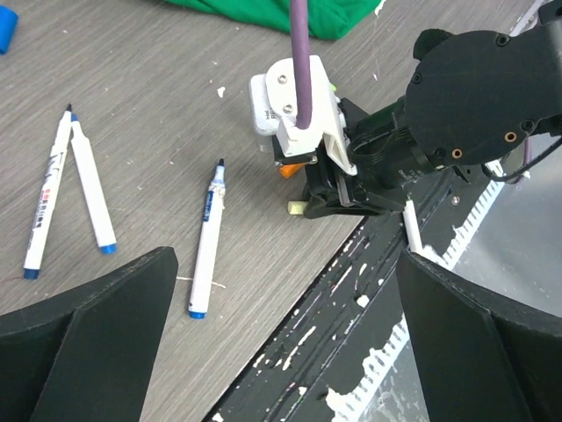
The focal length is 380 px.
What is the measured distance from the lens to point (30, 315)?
8.2 centimetres

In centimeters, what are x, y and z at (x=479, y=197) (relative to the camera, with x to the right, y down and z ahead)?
(25.4, -1.7, 47.6)

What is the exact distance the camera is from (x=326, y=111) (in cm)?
20.7

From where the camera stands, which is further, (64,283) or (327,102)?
(64,283)

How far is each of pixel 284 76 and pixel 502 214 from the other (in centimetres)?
41.3

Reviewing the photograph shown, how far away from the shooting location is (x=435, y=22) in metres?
0.48

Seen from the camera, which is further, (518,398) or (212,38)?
(212,38)

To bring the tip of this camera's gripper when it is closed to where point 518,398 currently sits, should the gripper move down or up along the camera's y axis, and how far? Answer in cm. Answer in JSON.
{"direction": "down", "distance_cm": 1.6}

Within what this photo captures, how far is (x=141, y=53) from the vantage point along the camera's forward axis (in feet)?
1.07

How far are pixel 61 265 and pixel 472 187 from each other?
453 mm

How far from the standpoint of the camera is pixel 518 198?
20.04 inches

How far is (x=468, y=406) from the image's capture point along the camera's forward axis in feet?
0.29

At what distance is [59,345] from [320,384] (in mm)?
330

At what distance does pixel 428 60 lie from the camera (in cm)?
16.4

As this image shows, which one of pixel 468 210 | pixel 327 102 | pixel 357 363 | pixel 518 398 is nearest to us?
pixel 518 398

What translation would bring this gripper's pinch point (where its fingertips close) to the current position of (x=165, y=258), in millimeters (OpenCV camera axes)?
(-43, -2, -11)

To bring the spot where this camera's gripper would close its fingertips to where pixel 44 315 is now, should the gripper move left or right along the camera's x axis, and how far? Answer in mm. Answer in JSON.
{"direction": "left", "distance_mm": 52}

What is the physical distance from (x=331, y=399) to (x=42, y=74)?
37.8 cm

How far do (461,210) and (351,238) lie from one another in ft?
0.54

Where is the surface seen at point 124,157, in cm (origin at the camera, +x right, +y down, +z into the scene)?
(-12.8, -4.4, 31.4)

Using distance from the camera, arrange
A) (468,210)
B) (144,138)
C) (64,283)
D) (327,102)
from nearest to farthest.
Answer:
1. (327,102)
2. (64,283)
3. (144,138)
4. (468,210)

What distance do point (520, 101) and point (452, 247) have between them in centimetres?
33.2

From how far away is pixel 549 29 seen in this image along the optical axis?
139 millimetres

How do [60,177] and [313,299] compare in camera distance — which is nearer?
[60,177]

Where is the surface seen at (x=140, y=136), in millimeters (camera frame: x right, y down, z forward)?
(-117, -62, 321)

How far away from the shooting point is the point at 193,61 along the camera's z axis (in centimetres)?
34.5

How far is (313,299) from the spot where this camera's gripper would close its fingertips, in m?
0.23
